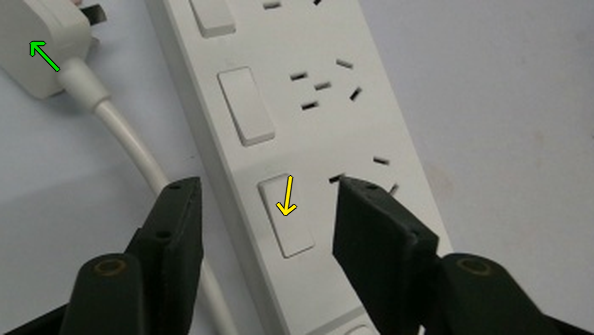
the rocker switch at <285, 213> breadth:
13 millimetres
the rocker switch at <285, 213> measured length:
30 millimetres
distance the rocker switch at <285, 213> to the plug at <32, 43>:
102 millimetres
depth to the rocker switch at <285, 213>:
137 millimetres
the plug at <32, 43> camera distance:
118 millimetres
